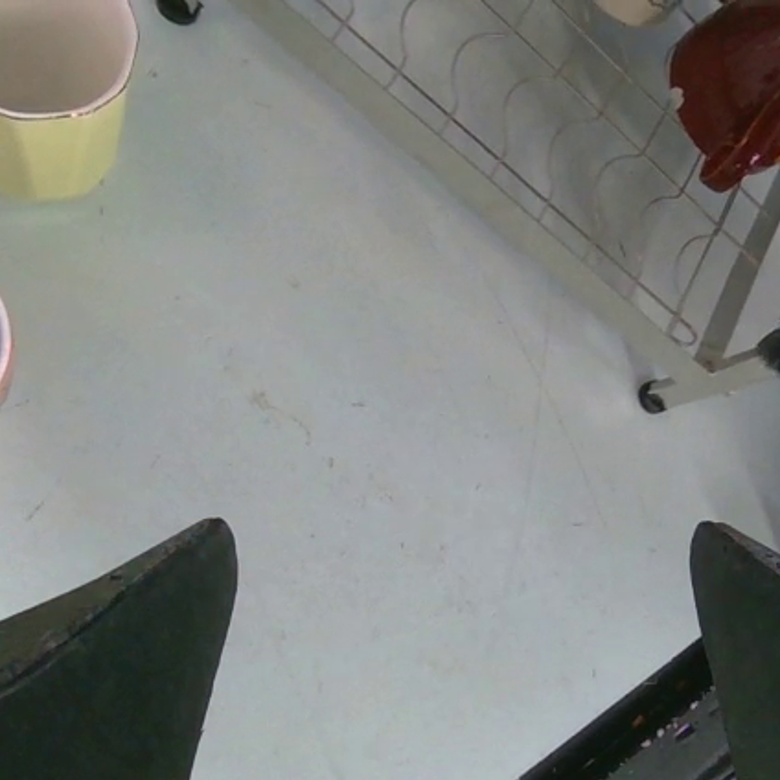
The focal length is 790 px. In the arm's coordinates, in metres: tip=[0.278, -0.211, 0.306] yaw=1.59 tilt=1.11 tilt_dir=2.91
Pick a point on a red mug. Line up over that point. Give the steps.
Red mug: pixel (764, 56)
Spot straight below the gripper: (212, 567)
Error right in the image ≈ 0.284 m
Error up in the image ≈ 0.300 m
Image right, in the arm's axes = (cos(yaw), sin(yaw)) = (cos(1.59), sin(1.59)) = (-0.019, 1.000)
Image up, in the arm's axes = (-sin(yaw), cos(yaw)) = (-1.000, -0.019)
Move = error right × image right + error up × image up = 0.284 × (-0.019, 1.000) + 0.300 × (-1.000, -0.019) = (-0.305, 0.278) m
Goal = tip + move = (0.278, -0.211) + (-0.305, 0.278) = (-0.027, 0.067) m
Length of the move = √((-0.305)² + 0.278²) = 0.413 m
Lined up before moving (within 0.02 m)? 0.413 ≥ 0.02, so no
